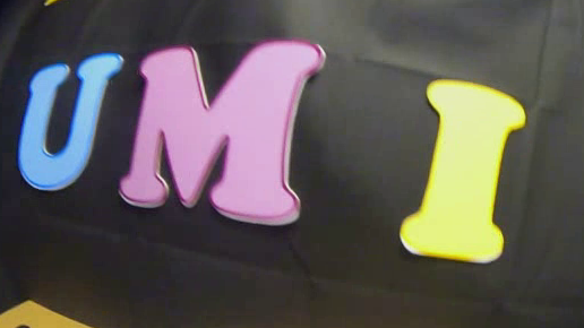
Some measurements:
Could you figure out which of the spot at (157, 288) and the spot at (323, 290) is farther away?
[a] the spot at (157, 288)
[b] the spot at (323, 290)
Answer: a
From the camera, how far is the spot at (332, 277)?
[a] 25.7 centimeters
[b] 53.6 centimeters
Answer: b
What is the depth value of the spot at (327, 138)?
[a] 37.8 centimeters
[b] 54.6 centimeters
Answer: b
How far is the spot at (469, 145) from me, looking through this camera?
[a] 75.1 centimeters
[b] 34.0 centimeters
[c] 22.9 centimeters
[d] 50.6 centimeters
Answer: d
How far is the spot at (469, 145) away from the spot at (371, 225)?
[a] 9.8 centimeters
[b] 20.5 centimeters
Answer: b
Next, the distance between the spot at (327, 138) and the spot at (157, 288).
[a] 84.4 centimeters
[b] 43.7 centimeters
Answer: b
